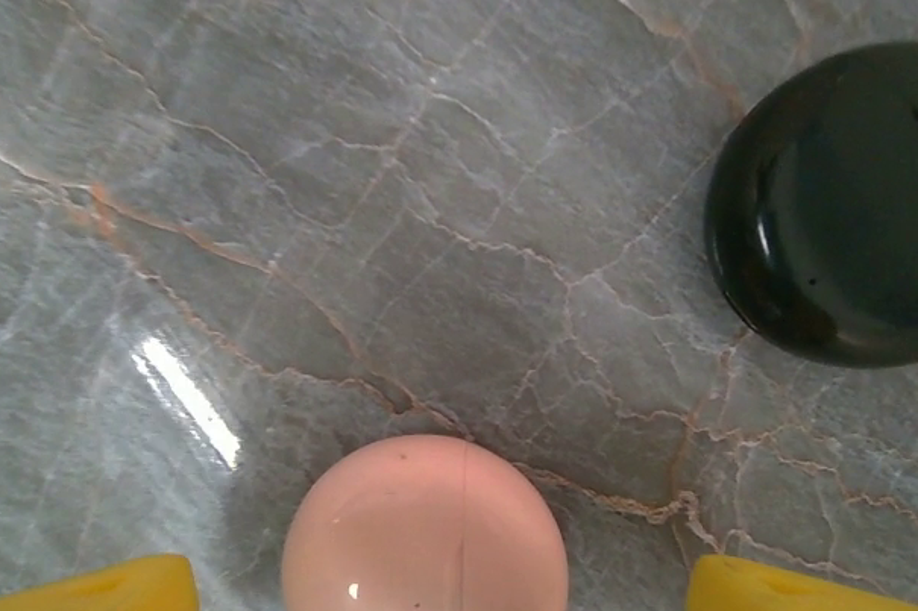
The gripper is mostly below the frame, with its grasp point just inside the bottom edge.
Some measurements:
Operator: Which is in closer range of the fingertips, the closed round pink charging case seen at (424, 576) or the closed black case seen at (820, 197)?
Robot: closed round pink charging case
